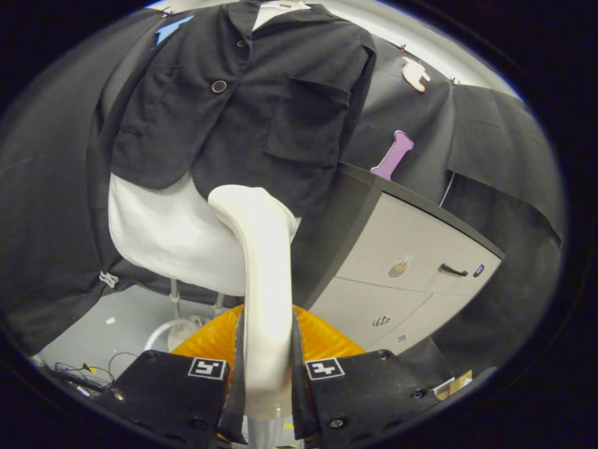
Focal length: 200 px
The estimated depth of the point at x=340, y=306 from the camera is 31.6 cm.
In camera coordinates, the point at x=408, y=201 has a depth of 22.9 cm.
The distance from the point at x=377, y=249 to the point at x=130, y=152 is 38.6 cm.
